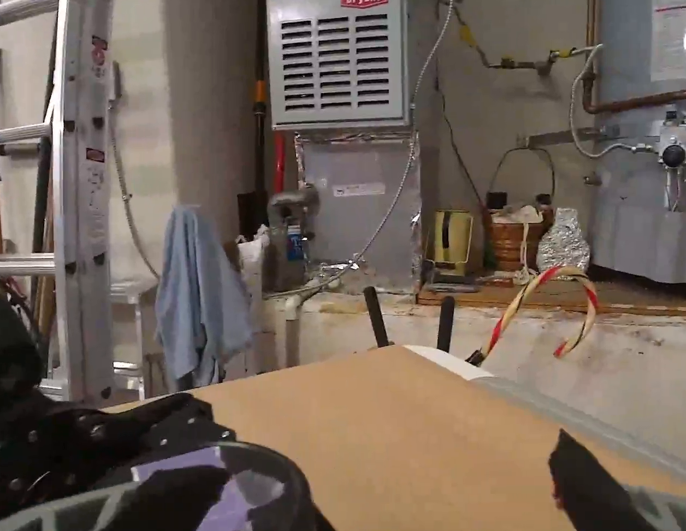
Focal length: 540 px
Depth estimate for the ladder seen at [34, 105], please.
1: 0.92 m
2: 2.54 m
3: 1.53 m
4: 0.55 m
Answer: 3
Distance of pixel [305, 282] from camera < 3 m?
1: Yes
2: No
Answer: 1
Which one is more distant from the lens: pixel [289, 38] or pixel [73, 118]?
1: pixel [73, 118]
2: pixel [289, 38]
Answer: 2
